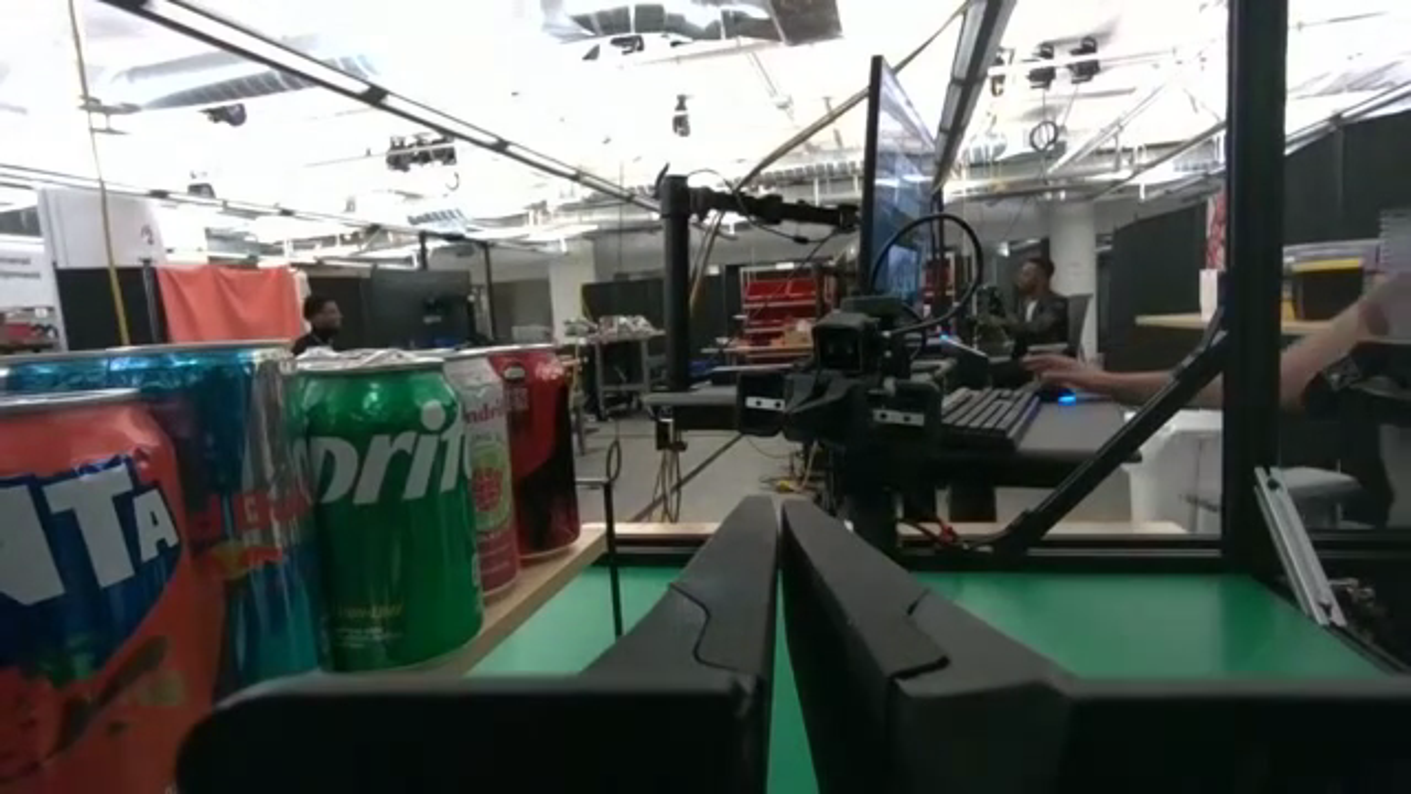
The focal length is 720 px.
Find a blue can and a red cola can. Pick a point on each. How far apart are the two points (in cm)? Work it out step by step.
Blue can: pixel (212, 387), depth ≈ 22.0 cm
Red cola can: pixel (525, 365), depth ≈ 39.9 cm
Gap in the image plane ≈ 5.4 cm
Depth gap = 39.9 − 22.0 = 17.9 cm
Total distance = √(gap in the image plane² + depth gap²) = √(5.4² + 17.9²) = 18.7 cm
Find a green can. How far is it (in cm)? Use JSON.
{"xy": [380, 400], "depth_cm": 26.5}
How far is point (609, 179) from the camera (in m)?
5.17
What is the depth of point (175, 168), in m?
4.69
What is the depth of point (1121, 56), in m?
4.64
